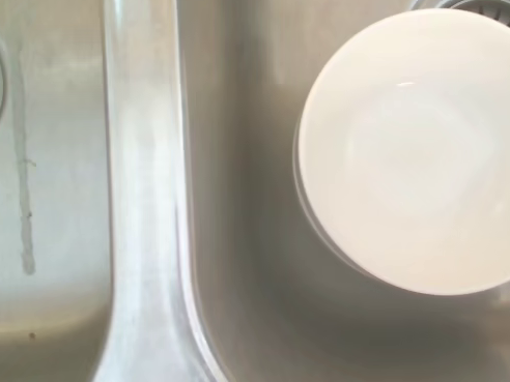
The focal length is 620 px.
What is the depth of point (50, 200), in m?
0.43
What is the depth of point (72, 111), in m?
0.44
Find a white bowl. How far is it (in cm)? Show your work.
Location: (438, 159)
Endpoints: (396, 285), (485, 18)
Size in pixels = sqrt((485 - 396)**2 + (285 - 18)**2) = 281 px
Physical size ~ 15.5 cm
Depth = focal length * physical size / size in pixels = 620 * 15.5 / 281 = 34.2 cm
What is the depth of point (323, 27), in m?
0.44
